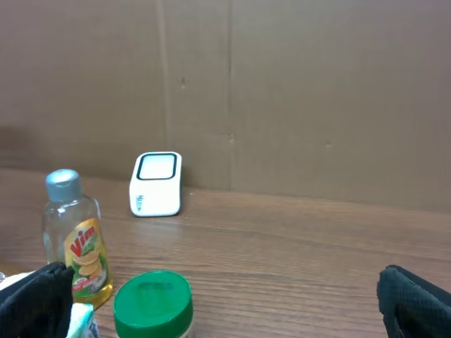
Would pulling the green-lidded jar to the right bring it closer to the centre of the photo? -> yes
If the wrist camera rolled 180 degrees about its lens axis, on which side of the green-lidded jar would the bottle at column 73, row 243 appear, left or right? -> right
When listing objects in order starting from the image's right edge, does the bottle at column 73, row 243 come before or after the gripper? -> after
